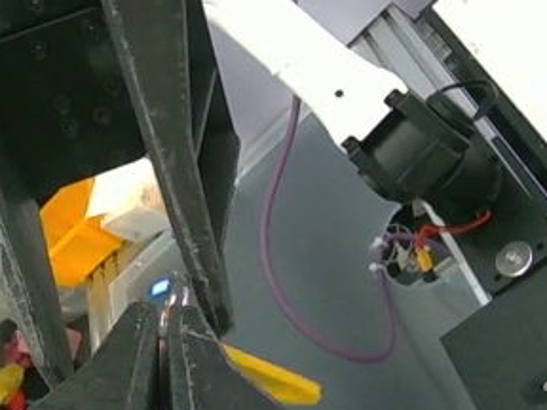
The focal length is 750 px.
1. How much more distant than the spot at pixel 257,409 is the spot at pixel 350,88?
Roughly 0.484m
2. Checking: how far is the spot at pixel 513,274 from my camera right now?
Roughly 0.614m
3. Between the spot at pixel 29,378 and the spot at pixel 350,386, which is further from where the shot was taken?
The spot at pixel 29,378
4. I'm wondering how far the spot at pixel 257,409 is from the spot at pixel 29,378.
Roughly 2.727m
